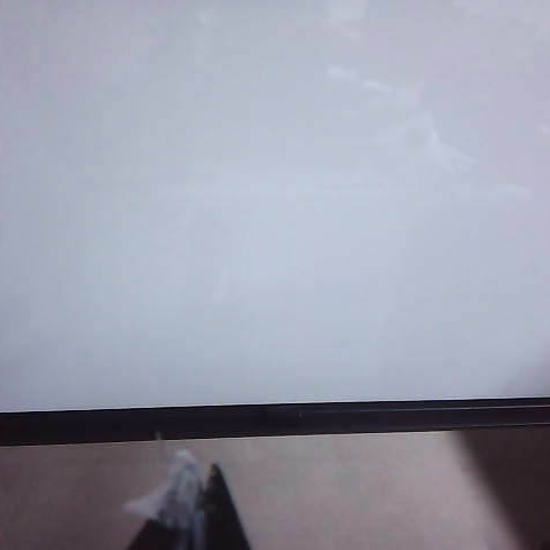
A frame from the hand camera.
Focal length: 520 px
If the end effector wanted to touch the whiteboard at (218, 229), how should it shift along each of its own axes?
left by 0.018 m, down by 0.083 m, forward by 0.303 m
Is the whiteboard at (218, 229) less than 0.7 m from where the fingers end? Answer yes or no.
yes
